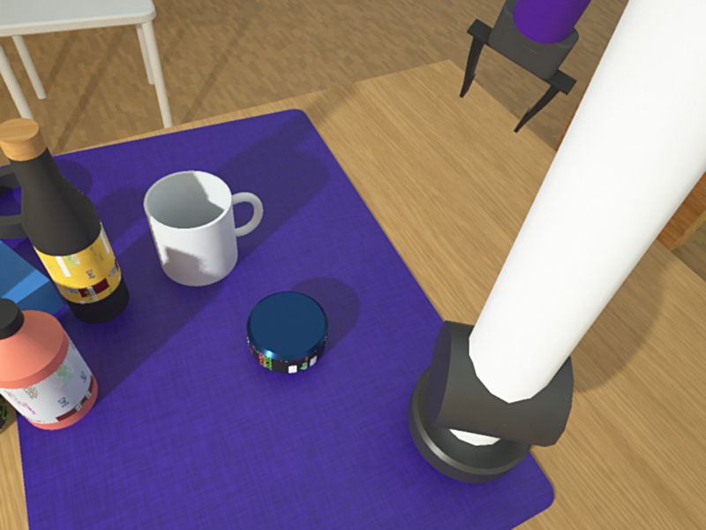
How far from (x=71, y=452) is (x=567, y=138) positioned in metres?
0.484

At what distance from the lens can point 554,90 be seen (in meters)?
0.588

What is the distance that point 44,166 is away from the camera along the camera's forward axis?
1.361 feet

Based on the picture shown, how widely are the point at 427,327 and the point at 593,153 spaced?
35.9 centimetres

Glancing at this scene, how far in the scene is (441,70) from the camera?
0.947 meters

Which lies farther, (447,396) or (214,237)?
(214,237)

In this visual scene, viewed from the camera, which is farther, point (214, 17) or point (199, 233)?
point (214, 17)

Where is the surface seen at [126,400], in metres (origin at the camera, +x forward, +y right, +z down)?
(0.511, -0.222, 0.133)

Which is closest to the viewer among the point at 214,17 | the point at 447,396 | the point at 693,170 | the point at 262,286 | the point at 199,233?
the point at 693,170

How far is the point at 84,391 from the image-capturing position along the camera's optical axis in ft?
1.582

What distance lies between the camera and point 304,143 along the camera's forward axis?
777mm

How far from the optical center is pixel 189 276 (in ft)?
1.924

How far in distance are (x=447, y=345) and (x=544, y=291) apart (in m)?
0.127

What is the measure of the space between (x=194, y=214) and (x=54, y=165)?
21.2cm

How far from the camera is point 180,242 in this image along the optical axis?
1.774ft

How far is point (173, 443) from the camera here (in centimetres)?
49.0

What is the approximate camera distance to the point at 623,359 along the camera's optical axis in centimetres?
60.2

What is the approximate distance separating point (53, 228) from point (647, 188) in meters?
0.444

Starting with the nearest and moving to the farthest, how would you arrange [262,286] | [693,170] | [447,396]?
[693,170] → [447,396] → [262,286]

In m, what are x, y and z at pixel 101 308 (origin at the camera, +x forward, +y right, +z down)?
(0.542, -0.262, 0.045)

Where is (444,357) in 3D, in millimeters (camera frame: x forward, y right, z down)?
(444, 78, 79)

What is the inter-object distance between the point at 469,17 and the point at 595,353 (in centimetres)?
238.4

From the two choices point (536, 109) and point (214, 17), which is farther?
point (214, 17)
